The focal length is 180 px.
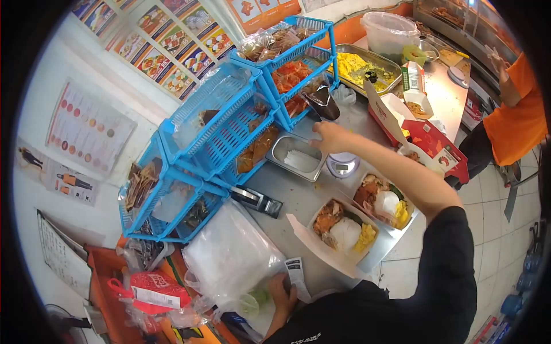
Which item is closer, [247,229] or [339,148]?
[339,148]

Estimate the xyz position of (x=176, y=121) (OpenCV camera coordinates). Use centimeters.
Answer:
(-33.6, -17.9, 45.1)

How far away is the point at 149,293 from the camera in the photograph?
40.4cm

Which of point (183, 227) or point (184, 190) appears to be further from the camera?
point (183, 227)

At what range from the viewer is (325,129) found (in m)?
0.363

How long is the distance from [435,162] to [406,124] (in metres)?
0.158

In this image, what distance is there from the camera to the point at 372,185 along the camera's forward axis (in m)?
0.476

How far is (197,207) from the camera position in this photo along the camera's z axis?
66.2cm

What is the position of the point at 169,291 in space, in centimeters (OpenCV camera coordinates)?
(-47.7, 46.7, 50.0)

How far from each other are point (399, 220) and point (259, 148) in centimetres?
53.4

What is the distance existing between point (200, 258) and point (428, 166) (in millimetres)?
857

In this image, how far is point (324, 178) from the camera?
57.6cm

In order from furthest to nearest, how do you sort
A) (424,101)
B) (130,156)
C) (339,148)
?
(424,101), (130,156), (339,148)

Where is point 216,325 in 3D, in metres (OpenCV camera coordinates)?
(-0.295, 0.642, 0.526)

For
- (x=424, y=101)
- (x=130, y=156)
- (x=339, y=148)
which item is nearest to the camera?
(x=339, y=148)

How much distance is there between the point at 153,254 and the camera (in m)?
0.587

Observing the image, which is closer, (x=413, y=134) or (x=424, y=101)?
(x=413, y=134)

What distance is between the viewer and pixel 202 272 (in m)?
0.519

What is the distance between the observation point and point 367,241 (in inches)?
17.46

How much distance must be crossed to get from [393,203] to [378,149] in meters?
0.249

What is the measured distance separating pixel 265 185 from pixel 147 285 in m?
0.640

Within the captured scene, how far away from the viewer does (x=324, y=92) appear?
56.3cm

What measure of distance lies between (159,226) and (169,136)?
0.415 m
